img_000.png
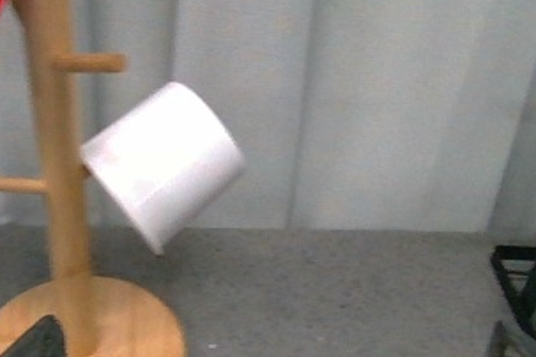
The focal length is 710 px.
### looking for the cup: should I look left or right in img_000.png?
left

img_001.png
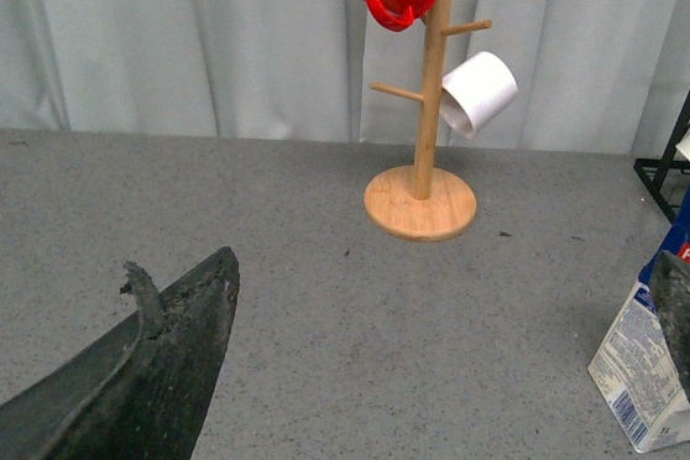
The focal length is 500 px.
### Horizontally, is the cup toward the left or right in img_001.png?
right

